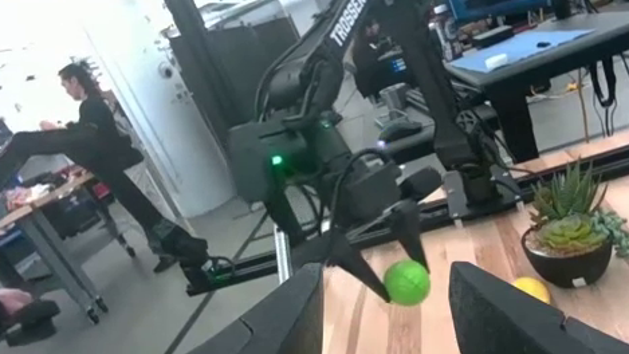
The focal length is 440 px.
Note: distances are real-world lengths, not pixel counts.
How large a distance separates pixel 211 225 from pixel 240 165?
12.832 feet

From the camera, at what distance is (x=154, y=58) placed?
4.229 meters

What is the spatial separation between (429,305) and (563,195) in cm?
22.5

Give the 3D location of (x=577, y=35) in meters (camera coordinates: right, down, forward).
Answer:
(0.658, -0.355, 1.063)

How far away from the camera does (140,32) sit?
13.637 ft

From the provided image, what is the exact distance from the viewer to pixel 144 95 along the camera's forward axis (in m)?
4.192

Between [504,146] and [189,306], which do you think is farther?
[189,306]

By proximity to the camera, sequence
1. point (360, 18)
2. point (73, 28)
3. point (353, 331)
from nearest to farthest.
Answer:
point (360, 18) → point (353, 331) → point (73, 28)

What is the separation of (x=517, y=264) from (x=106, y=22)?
4282 millimetres

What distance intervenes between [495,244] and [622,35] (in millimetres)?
700

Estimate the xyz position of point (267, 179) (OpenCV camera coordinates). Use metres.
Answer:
(-0.044, 0.002, 0.419)

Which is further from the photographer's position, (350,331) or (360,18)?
(350,331)

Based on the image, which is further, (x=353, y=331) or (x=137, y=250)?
(x=137, y=250)

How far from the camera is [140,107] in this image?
4181 millimetres

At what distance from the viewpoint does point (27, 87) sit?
3.979 m

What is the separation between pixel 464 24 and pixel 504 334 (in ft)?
5.045

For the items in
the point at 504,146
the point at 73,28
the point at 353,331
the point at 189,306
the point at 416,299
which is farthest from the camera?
the point at 73,28

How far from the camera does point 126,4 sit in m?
4.080

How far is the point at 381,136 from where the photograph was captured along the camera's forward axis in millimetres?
1188

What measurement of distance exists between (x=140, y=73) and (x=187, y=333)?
257.5 centimetres

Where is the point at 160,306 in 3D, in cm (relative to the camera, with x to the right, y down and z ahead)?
(-109.1, 92.1, 312.5)

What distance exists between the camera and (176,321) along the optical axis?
2.812 m

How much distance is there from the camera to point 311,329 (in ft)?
0.288
